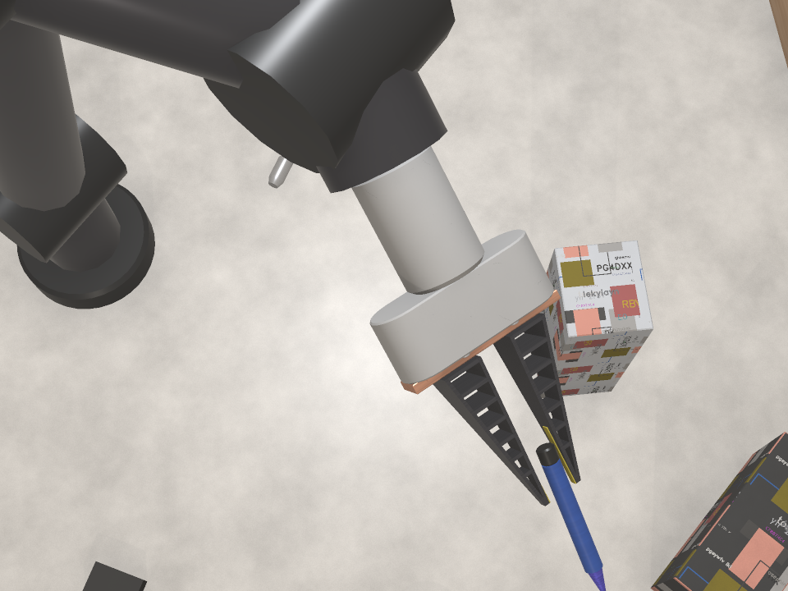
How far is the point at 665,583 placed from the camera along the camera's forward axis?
3.075 ft

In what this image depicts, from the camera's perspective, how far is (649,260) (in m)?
1.089

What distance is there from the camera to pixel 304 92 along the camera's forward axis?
549mm

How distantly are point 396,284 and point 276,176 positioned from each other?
0.156m

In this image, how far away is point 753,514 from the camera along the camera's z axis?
917 mm

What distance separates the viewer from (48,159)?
0.788m

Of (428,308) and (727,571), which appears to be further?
(727,571)

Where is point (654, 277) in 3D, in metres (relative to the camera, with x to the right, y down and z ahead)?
(0.245, -0.017, 1.084)

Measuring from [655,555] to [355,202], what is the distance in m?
0.426

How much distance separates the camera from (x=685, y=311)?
107.2cm

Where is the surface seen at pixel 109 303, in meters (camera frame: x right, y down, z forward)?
(-0.264, 0.007, 1.072)

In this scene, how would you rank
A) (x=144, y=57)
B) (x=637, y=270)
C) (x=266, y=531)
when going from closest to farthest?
(x=144, y=57)
(x=637, y=270)
(x=266, y=531)

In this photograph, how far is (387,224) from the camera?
1.997 ft

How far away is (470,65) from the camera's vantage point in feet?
3.804

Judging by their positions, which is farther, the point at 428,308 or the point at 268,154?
the point at 268,154

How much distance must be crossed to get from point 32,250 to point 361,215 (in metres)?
0.315

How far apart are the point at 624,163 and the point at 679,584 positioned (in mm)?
415
